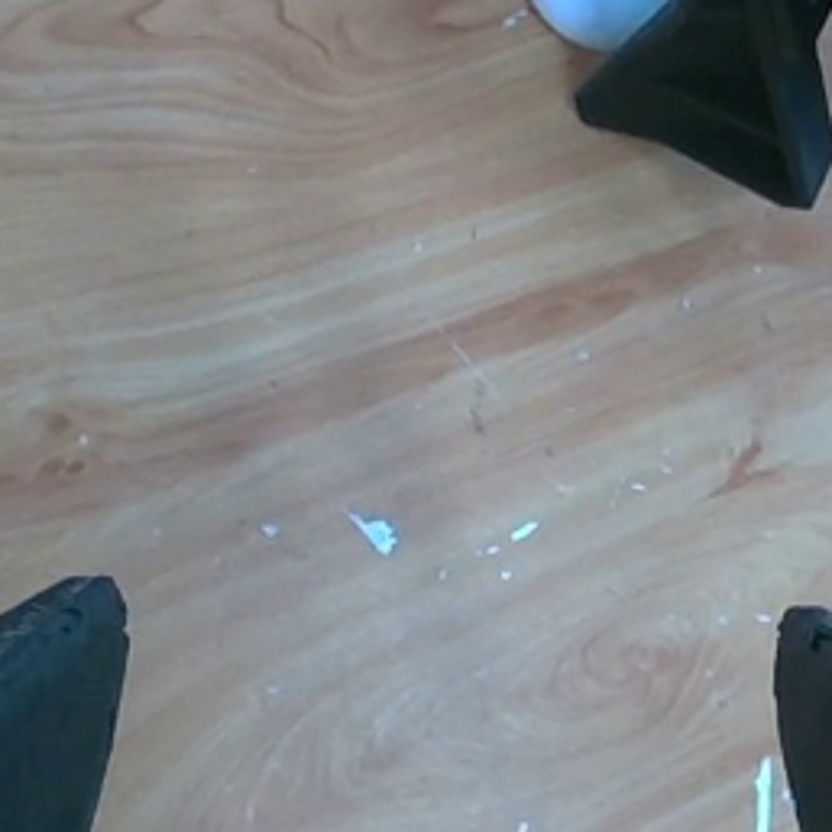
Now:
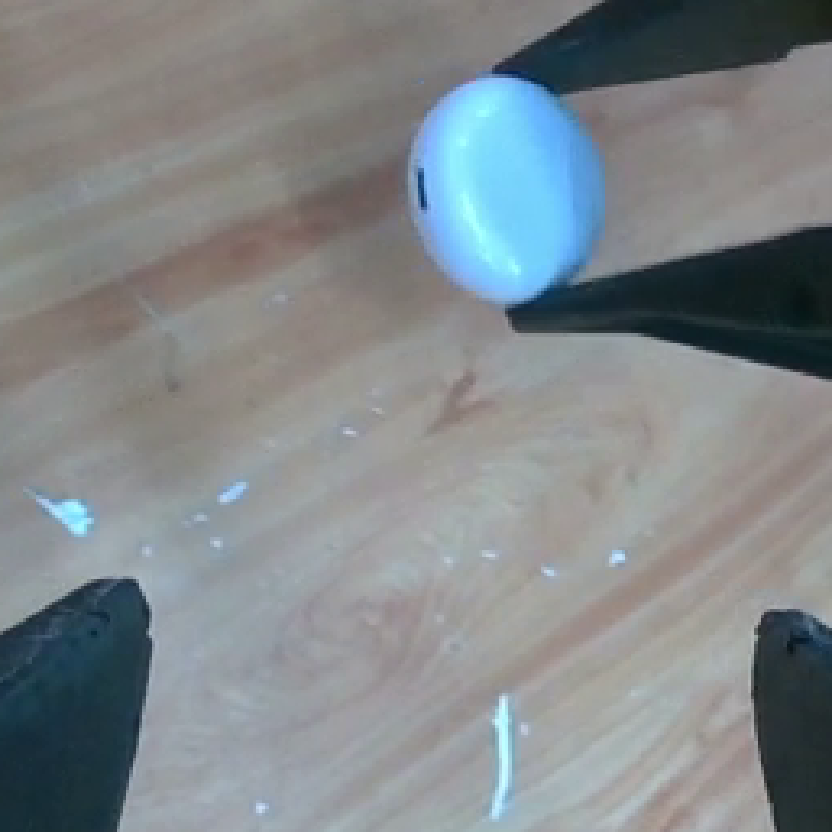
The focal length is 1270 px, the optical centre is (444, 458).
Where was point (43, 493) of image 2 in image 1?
[356, 512]
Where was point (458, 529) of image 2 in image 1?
[734, 590]
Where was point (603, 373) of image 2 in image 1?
out of view
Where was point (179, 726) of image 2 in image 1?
[456, 739]
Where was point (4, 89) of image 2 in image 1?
[357, 157]
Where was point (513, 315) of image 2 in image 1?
moved
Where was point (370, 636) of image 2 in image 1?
[641, 681]
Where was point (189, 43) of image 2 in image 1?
[520, 124]
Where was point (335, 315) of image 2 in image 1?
[632, 377]
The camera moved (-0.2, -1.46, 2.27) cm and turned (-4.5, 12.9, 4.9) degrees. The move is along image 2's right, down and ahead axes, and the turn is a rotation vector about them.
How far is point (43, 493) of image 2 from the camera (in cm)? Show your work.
In image 1: (356, 512)
Lens distortion: small
Without the rotation = (356, 512) rotated by (4.5, -12.9, -4.9) degrees = (60, 432)
Parallax in y = 432 - 493 = -61 px
Pixels from centre = 432 - 458 = -26 px
Depth = (focal length × move down - pixels from centre × move ahead) / parallax = (1270 × (-1.46) - (-26) × 2.27) / (-61) = (-1854.2 - (-59.02)) / (-61) = -1795.18 / (-61) = 29.4 cm
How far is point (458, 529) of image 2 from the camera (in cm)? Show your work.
In image 1: (734, 590)
Lens distortion: small
Without the rotation = (734, 590) rotated by (4.5, -12.9, -4.9) degrees = (448, 475)
Parallax in y = 475 - 529 = -54 px
Pixels from centre = 475 - 458 = 17 px
Depth = (focal length × move down - pixels from centre × move ahead) / parallax = (1270 × (-1.46) - 17 × 2.27) / (-54) = (-1854.2 - 38.59) / (-54) = -1892.79 / (-54) = 35.1 cm
